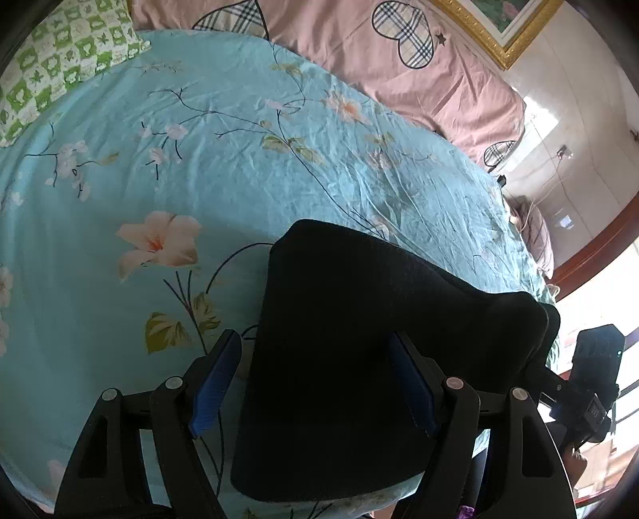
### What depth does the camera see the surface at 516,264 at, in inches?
~16.7 in

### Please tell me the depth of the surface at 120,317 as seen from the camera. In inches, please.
~4.5 in

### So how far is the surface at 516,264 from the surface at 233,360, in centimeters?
~59.5 cm

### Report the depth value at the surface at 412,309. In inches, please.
~5.5 in

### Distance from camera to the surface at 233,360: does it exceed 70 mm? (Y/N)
Y

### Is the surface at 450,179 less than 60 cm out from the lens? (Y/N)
Y

